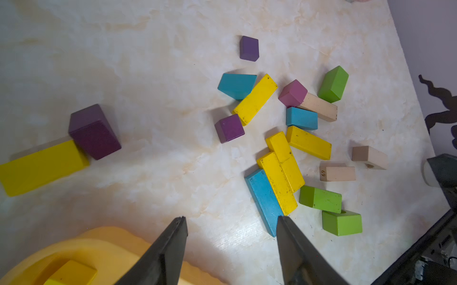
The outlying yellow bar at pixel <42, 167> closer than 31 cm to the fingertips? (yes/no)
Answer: Yes
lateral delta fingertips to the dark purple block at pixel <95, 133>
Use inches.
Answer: 5.6 in left
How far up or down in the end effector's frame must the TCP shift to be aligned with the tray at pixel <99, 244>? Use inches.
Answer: 1.6 in down
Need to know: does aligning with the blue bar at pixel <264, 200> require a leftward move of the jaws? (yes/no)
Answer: No
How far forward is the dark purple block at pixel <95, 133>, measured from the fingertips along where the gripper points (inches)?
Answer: 3.5 in
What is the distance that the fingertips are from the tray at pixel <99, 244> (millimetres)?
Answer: 111 mm
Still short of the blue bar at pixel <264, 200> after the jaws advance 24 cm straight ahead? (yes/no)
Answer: No
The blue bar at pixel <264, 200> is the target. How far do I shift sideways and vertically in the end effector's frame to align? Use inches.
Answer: 2.0 in right; 3.8 in down
